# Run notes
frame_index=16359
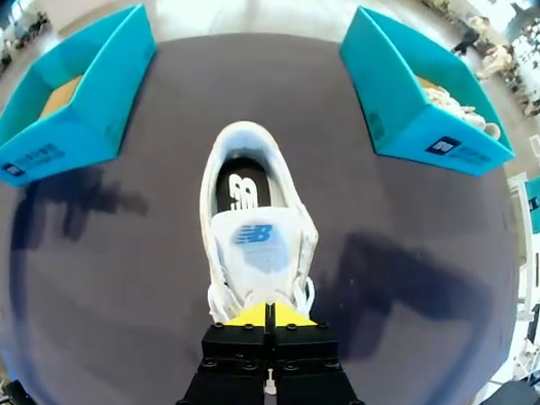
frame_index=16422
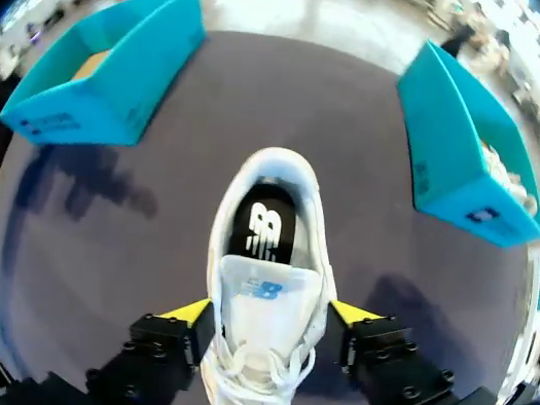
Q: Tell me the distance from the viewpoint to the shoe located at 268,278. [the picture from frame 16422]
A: 13.1 centimetres
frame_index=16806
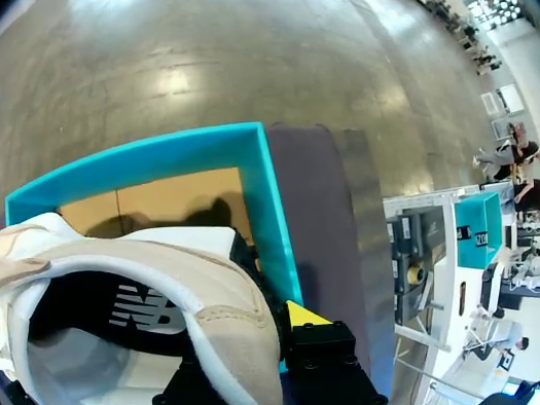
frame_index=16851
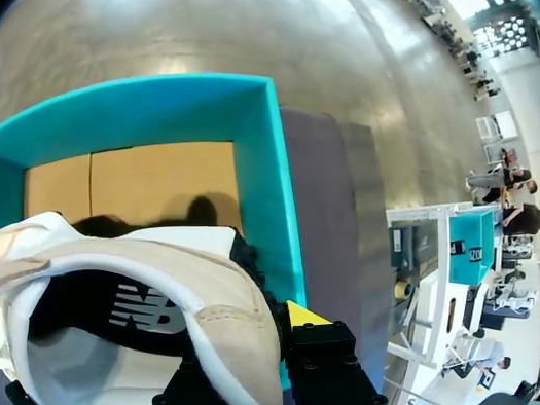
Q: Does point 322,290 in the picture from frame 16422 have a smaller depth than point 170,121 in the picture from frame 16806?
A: yes
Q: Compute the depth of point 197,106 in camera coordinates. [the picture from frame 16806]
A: 114.7 centimetres
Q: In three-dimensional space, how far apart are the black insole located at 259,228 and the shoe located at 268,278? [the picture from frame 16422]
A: 7.0 centimetres
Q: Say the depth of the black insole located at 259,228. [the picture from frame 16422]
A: 19.5 centimetres
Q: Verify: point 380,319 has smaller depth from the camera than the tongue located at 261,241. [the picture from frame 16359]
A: no
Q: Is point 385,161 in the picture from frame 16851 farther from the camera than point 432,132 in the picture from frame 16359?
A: yes
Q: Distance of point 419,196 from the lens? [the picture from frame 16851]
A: 181.3 centimetres
